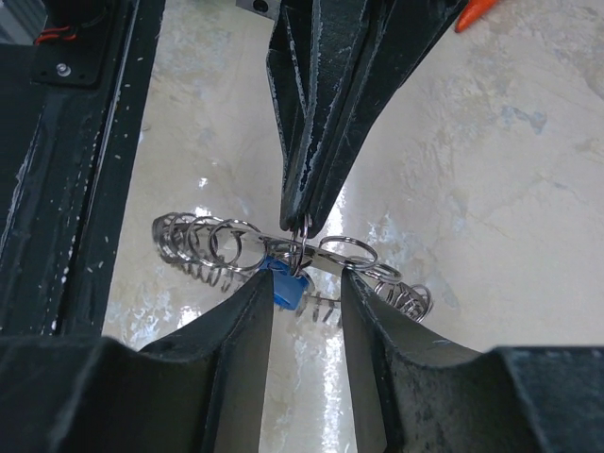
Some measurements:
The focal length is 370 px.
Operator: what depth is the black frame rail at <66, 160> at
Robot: around 14.9in
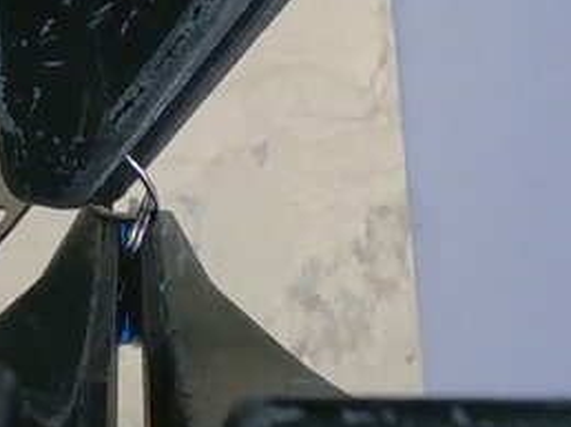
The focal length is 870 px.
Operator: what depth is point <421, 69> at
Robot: around 27.3in
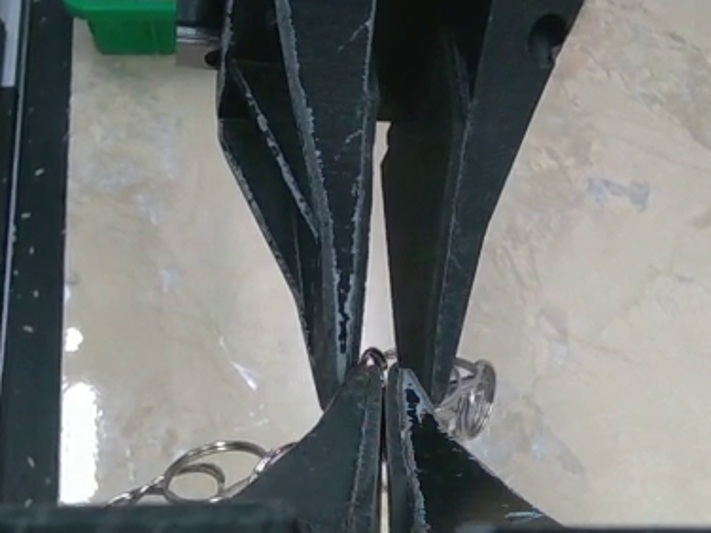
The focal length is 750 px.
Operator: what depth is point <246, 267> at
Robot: around 21.4in
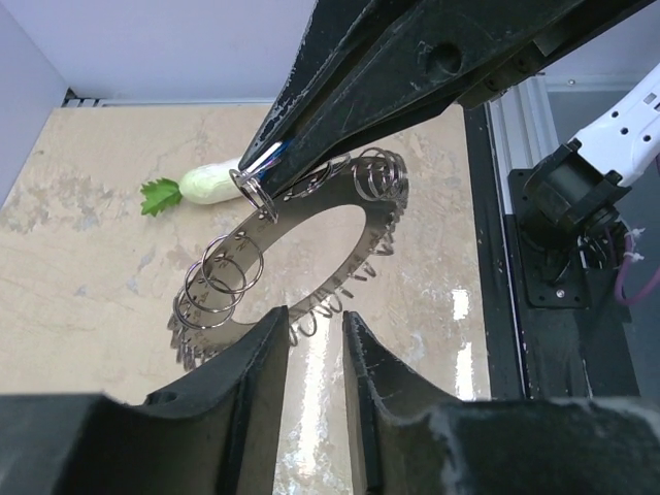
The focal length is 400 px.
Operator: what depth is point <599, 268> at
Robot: around 19.2in
